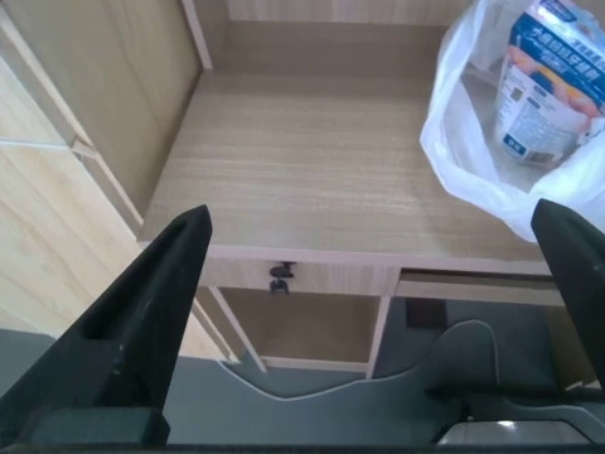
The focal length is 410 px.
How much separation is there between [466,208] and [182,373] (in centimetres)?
93.2

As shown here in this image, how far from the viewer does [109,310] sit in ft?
0.30

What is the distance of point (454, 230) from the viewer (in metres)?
0.48

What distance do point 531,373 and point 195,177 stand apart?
100.2cm

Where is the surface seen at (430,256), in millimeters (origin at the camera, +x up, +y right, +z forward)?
(-34, 146, 461)

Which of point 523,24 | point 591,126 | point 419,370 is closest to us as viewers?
point 591,126

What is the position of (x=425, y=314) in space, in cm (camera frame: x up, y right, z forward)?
(-25.2, 35.4, 115.9)

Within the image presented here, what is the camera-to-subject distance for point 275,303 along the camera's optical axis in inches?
42.00

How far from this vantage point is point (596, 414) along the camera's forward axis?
3.236ft

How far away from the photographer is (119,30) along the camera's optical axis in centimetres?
47.8

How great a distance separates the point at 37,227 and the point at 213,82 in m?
0.33

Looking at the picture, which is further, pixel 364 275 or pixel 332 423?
pixel 332 423

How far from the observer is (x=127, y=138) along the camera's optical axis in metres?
0.52

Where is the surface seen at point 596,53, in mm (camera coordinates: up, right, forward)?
(183, 310, 417)

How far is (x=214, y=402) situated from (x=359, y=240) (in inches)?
31.45

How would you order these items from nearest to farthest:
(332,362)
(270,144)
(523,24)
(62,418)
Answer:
1. (62,418)
2. (523,24)
3. (270,144)
4. (332,362)

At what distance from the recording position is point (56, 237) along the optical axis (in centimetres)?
61.0

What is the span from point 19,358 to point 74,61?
1.12m

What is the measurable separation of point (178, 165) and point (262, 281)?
0.621ft

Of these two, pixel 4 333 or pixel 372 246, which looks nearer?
pixel 372 246

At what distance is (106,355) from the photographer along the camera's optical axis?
8.0 centimetres

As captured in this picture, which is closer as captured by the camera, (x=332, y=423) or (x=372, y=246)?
(x=372, y=246)

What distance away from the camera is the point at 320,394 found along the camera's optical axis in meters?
1.06
